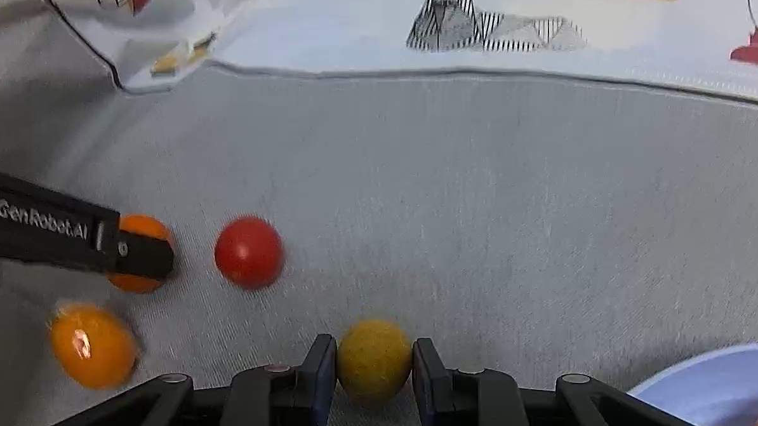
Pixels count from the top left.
1. Could you estimate how far the red fruit at pixel (248, 252) is from the camera?
Options: 16.4 inches | 7.8 inches | 1.8 inches | 3.7 inches
7.8 inches
2. farther from camera: the wrapped orange fruit at pixel (93, 345) or the small yellow fruit at pixel (374, 367)?
Options: the wrapped orange fruit | the small yellow fruit
the wrapped orange fruit
3. How wide must the gripper open to fit around the red fruit at pixel (248, 252)?
Options: 2.8 inches | 1.9 inches | 4.2 inches | 1.3 inches
1.3 inches
4. Compute the depth of the pale blue plate at pixel (717, 383) in camera coordinates.
Options: 1.9 inches | 4.9 inches | 3.1 inches
4.9 inches
